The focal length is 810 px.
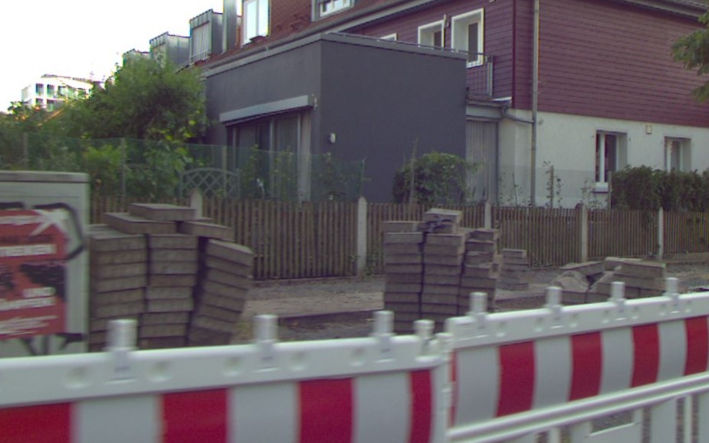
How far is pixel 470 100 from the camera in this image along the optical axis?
16.8m

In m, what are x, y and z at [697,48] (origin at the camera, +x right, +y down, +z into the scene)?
(5.26, -2.54, 12.10)

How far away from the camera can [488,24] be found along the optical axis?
17609 mm

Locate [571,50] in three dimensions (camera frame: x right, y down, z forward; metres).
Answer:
(4.83, -3.65, 17.70)

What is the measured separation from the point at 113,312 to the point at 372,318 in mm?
3363

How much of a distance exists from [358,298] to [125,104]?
323 inches

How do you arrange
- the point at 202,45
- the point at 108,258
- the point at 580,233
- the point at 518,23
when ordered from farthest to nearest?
the point at 202,45, the point at 518,23, the point at 580,233, the point at 108,258

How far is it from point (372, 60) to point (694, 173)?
751 cm

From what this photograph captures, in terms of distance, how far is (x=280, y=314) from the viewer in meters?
7.76

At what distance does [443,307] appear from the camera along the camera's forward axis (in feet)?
22.3

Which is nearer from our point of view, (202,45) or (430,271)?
(430,271)

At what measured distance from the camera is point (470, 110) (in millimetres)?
16754

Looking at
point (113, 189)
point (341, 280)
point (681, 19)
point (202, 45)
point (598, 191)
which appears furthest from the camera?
point (202, 45)

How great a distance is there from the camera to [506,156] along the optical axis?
1730 cm

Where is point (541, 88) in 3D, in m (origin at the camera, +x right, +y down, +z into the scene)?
(4.06, -2.76, 17.25)

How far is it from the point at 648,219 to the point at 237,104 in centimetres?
913

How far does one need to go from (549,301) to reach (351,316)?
2.58 metres

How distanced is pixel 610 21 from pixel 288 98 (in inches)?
313

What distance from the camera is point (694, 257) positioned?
1680 cm

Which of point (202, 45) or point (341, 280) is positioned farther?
point (202, 45)

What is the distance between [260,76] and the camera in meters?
17.1

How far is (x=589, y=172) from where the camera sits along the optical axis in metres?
18.2

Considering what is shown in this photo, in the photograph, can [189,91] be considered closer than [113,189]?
No
